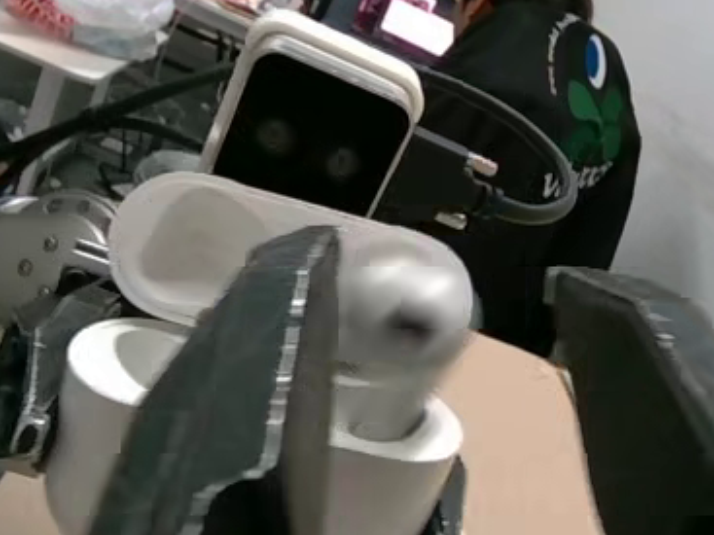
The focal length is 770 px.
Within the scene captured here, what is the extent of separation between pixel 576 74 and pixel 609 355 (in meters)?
1.075

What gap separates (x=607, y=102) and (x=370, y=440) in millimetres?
1086

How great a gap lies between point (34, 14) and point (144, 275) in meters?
1.447

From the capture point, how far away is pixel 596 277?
8.8 centimetres

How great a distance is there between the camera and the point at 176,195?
0.446 ft

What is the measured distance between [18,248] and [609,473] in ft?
0.773

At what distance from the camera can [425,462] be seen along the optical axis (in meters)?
0.117

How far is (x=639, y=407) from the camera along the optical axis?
0.073 metres

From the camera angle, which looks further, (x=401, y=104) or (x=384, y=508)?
(x=401, y=104)

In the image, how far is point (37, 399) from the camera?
11.2cm

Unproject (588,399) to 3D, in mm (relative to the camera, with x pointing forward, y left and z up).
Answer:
(87, -26, -15)

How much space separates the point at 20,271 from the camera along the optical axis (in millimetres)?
266

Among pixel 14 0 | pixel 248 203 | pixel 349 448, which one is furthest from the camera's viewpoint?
pixel 14 0

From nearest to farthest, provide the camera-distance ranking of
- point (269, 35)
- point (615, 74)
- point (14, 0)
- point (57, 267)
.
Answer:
point (269, 35), point (57, 267), point (615, 74), point (14, 0)

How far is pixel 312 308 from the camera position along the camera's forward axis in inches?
3.10

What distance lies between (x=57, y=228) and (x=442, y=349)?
0.191 metres

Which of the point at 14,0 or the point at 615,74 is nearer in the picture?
the point at 615,74

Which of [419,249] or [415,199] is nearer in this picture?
[419,249]

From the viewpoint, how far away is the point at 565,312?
0.093 meters

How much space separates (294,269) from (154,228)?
0.061 m

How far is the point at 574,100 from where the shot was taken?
1066 millimetres

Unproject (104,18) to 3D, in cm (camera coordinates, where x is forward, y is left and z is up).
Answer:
(141.9, 46.3, 45.8)

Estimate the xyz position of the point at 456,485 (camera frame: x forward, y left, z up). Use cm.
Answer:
(14.0, -1.8, -3.9)
